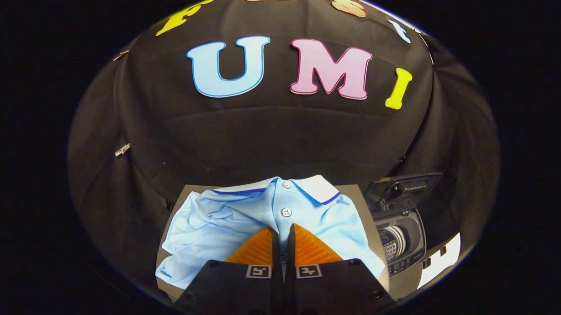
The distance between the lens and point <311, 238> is 4.1 inches.
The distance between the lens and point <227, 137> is 25.2 inches.
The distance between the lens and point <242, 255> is 3.1 inches.
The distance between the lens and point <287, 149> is 28.7 inches.
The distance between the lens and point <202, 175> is 29.8 inches.
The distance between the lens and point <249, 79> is 19.1 inches.
